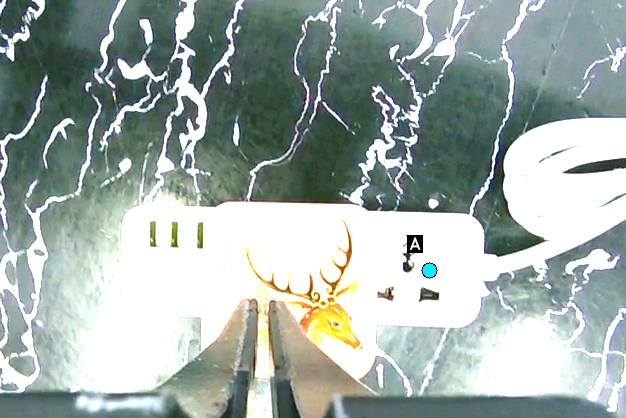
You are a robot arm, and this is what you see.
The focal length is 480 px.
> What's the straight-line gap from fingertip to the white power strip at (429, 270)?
I estimate 9.2 centimeters.
